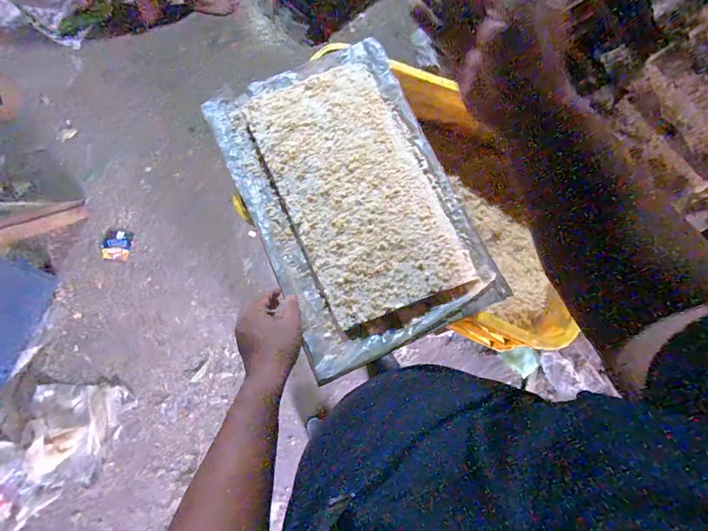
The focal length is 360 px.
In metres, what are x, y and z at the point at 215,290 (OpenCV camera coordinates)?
(-0.547, 0.097, 1.430)

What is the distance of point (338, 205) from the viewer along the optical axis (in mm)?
560

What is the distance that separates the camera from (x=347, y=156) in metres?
0.583

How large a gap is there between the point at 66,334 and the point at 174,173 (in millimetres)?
748

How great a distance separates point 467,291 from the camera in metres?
0.566

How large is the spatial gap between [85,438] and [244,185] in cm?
122.9

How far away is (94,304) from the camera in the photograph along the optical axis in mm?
1381

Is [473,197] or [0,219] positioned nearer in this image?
[473,197]

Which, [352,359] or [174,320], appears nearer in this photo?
[352,359]

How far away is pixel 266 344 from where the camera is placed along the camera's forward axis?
0.455 metres

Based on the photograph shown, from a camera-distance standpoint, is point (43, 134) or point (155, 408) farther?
point (43, 134)

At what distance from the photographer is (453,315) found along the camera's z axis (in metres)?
0.562

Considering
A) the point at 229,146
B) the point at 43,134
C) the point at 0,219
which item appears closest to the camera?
the point at 229,146

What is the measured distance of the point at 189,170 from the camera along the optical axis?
5.120 ft

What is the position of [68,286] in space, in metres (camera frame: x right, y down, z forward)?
(-1.091, 0.082, 1.385)

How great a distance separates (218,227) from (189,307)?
338 mm

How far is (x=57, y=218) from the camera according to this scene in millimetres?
1414

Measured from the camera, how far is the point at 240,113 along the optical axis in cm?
65.0

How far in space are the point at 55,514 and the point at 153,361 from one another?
54.1 cm

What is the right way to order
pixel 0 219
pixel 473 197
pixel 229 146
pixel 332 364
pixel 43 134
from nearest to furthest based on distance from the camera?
pixel 332 364 → pixel 229 146 → pixel 473 197 → pixel 0 219 → pixel 43 134

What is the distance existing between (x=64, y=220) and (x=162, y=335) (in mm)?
612

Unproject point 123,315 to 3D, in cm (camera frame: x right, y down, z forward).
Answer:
(-87.7, 19.2, 137.7)

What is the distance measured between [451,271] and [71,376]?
144.9cm
